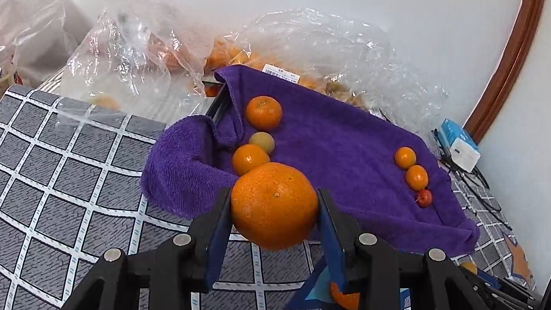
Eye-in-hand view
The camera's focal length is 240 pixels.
### After swapping the small red fruit at (424,197) with the large orange at (274,199), is the large orange at (274,199) on the right or left side of the small red fruit at (424,197), as seen by the camera?
Right.

### Which thirds line could the small red fruit at (424,197) reach without crossing the centre of the frame: right or left?
Right.

### If a depth image from this camera shows near things brighter, would the large orange at (274,199) appear brighter than the small red fruit at (424,197)?
Yes.

